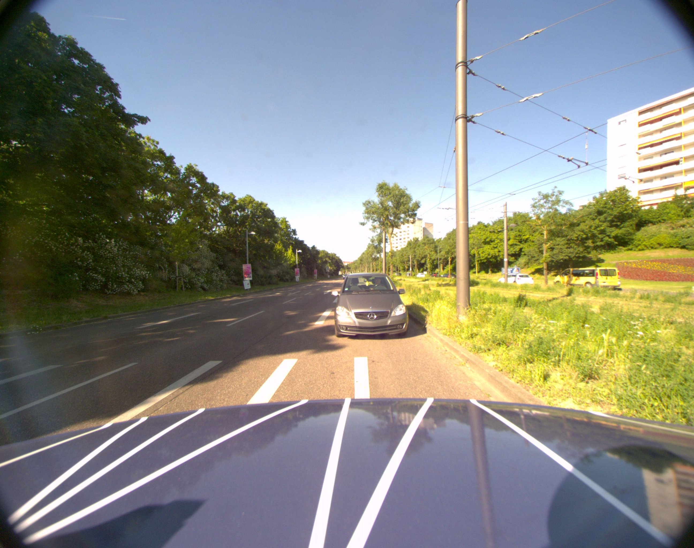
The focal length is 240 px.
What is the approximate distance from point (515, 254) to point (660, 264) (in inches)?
1012

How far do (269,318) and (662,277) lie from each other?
4093cm

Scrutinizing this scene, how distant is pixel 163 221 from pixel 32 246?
30.1 feet

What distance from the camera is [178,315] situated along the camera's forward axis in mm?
11566

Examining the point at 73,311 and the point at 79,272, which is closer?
the point at 73,311

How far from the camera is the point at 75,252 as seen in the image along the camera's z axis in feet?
43.4

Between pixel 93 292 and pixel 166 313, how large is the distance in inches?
214

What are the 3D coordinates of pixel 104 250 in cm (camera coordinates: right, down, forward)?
(-1597, -172, 1594)

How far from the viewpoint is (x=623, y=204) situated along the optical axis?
34918mm

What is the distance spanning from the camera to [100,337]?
24.7 feet

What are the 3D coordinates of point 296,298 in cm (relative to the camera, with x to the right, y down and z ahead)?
(-374, 158, 1763)

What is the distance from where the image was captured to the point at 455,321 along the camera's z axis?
20.6ft

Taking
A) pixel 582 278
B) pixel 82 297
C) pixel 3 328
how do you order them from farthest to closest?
pixel 582 278 → pixel 82 297 → pixel 3 328

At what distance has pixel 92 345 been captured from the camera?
6.59 meters

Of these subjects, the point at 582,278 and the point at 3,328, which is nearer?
the point at 3,328

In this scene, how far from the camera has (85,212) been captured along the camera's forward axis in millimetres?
9895

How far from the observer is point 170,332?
306 inches

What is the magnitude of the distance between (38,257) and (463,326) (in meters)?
19.0

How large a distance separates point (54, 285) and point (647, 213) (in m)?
64.3

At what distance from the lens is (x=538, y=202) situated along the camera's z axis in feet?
65.9

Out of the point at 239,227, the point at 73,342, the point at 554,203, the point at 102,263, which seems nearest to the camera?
the point at 73,342

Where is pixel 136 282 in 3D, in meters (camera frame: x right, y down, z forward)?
(-12.99, 0.35, 14.97)

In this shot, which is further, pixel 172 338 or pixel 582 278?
pixel 582 278
